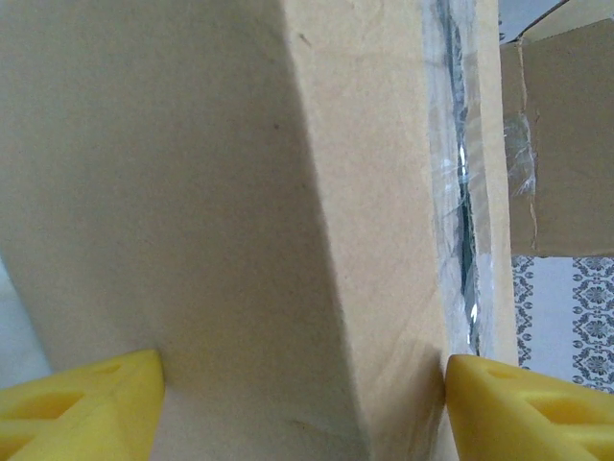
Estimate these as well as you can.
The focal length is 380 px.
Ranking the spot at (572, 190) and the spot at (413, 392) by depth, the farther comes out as the spot at (572, 190).
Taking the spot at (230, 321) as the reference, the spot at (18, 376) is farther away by 8.3 centimetres.
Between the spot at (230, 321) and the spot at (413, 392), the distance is 4.0 centimetres.
